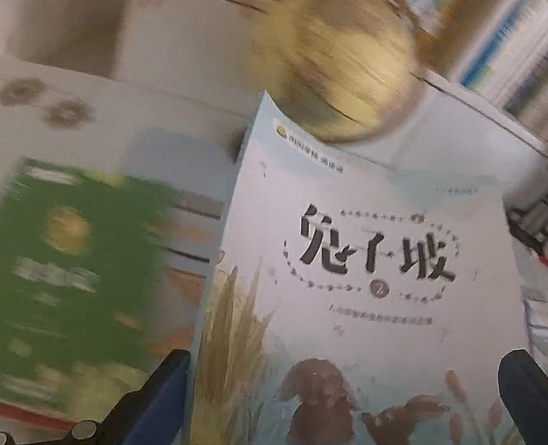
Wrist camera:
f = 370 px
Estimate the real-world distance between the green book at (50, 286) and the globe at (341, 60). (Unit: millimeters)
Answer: About 306 millimeters.
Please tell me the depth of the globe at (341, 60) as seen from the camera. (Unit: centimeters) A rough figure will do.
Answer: About 31 centimeters.
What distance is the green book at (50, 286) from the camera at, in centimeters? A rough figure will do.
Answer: About 22 centimeters.
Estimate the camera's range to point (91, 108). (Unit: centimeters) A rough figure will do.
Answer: About 46 centimeters.
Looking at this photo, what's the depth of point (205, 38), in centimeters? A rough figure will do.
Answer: About 48 centimeters.
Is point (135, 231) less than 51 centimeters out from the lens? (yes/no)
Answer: Yes.
